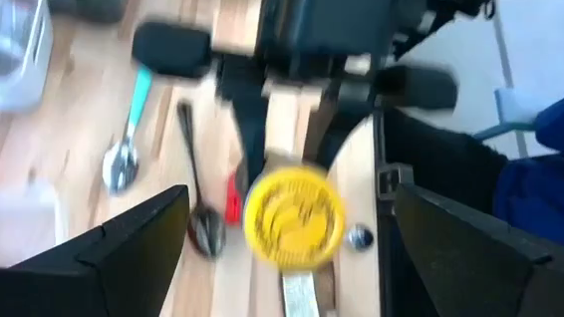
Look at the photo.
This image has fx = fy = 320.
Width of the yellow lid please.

Just about 4.6 cm.

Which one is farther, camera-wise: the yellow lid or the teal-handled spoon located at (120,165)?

The teal-handled spoon, it's more distant.

